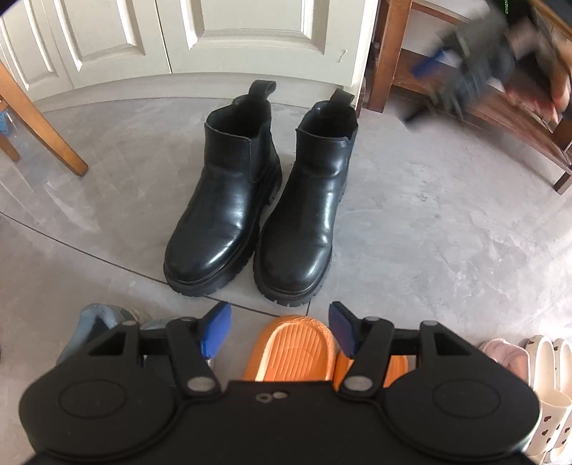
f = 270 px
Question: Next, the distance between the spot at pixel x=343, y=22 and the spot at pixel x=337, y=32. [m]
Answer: About 0.023 m.

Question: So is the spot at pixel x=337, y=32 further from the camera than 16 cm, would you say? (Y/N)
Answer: Y.

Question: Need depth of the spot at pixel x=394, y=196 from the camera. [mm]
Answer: About 408 mm.

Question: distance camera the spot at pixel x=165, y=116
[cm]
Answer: About 51.2 cm.

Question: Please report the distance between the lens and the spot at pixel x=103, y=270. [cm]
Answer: About 33.9 cm.

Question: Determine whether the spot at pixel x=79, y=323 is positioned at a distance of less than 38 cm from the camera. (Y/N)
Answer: Y.

